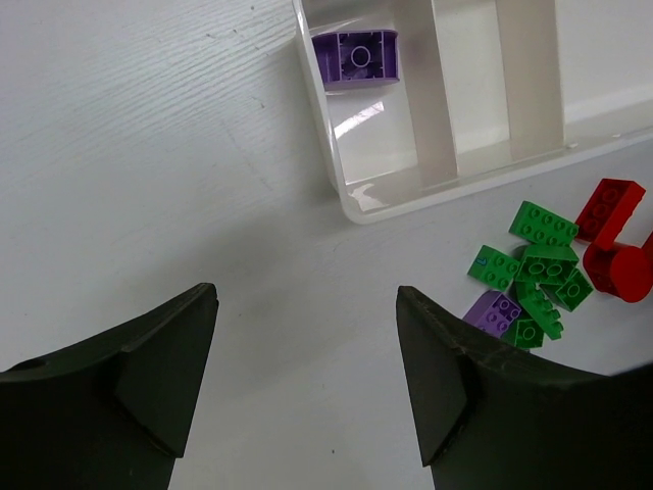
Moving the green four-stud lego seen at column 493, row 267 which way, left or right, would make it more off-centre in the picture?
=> Right.
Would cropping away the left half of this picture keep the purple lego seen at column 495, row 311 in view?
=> Yes.
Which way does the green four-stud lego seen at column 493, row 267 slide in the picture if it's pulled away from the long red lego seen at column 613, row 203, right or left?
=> Left.
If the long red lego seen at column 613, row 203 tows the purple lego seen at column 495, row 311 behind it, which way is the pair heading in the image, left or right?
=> Right.
